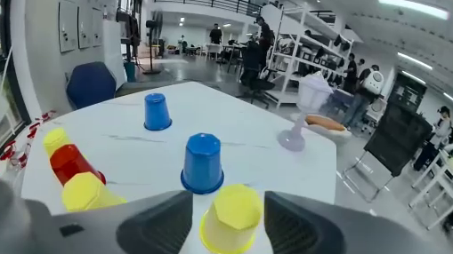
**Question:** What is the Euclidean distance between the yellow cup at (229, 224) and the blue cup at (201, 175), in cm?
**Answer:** 8.9 centimeters

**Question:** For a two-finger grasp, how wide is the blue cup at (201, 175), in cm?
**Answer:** 5.0 centimeters

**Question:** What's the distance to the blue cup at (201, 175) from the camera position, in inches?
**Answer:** 7.1 inches

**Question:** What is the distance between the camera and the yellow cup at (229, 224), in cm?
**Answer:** 10.2 centimeters

